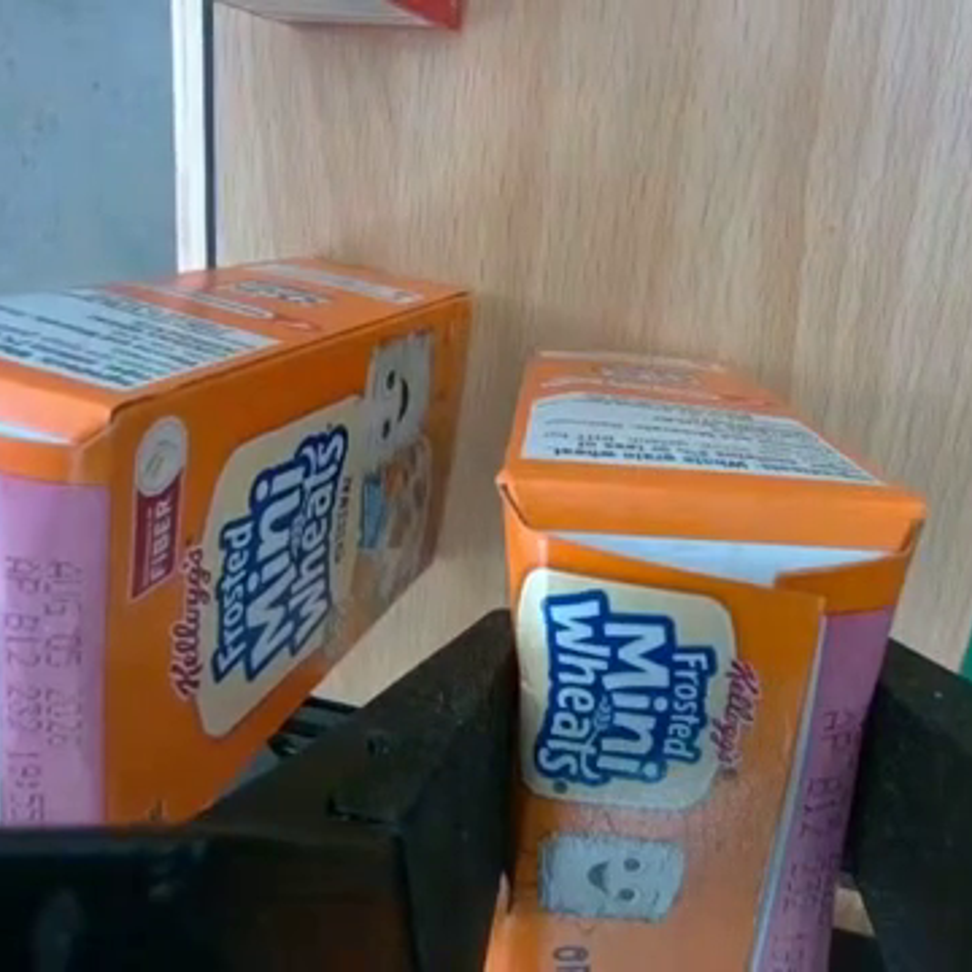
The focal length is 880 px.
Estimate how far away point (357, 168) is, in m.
0.199
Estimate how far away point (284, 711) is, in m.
0.158
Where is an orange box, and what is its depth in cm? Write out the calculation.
Location: (708, 538)
Opposite edges: (519, 662), (878, 668)
Size in the image = √((878 - 519)² + (668 - 662)²) = 359 px
Actual size ≈ 3.4 cm
Depth = focal length × actual size / size in the image = 880 × 3.4 / 359 = 8.3 cm
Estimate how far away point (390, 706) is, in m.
0.077
